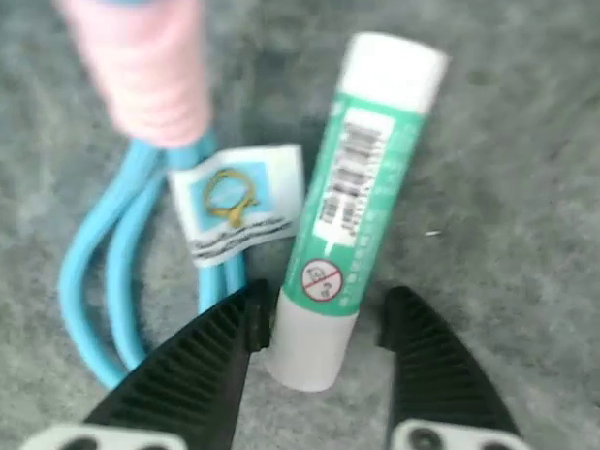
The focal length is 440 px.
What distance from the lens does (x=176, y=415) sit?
0.08 meters

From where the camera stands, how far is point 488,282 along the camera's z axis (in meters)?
0.12

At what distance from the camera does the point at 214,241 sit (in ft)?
0.34

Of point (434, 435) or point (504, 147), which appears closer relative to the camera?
point (434, 435)

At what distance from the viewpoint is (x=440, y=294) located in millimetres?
119

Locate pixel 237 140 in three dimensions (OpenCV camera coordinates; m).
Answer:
(-0.015, -0.021, 0.107)

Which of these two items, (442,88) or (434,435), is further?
(442,88)

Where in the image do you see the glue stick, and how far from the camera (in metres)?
(351, 208), 0.095 metres

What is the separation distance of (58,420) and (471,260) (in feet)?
0.44

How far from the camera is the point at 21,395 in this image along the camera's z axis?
134 millimetres

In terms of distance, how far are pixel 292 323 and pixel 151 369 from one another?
3.4 centimetres

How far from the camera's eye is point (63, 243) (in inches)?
4.63

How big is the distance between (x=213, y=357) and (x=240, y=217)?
0.03 metres

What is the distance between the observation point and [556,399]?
12.8 cm

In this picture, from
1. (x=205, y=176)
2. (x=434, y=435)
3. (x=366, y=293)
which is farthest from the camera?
(x=366, y=293)

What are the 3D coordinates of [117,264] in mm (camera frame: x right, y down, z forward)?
(-47, 10, 114)

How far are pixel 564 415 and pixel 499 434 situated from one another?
73 mm

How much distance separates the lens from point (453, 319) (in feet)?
0.40
